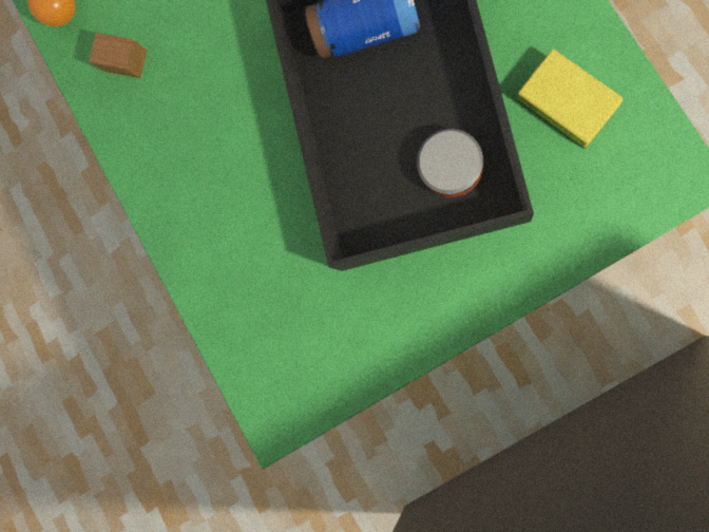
Question: Tell me how far into the scene the block near (118, 55) sits, measured from the camera. Give it in cm.
Answer: 98.2

Question: Tell me how far into the scene the can near (449, 163) sits, measured from the camera. Give it in cm.
Answer: 87.6

Question: Tell me how far into the scene the sponge near (569, 98) sits, measured from the camera. Give it in cm.
Answer: 85.4

Question: Tell me how far into the scene the jar near (359, 23) sits, measured from the camera. Give it in cm.
Answer: 88.0

Question: Tell me how far into the scene the spot at (317, 138) sits, measured from the camera. Give it in cm.
Answer: 95.2

Question: Tell me how far into the scene the spot at (434, 184) sits, measured from the camera. Give it in cm.
Answer: 87.9

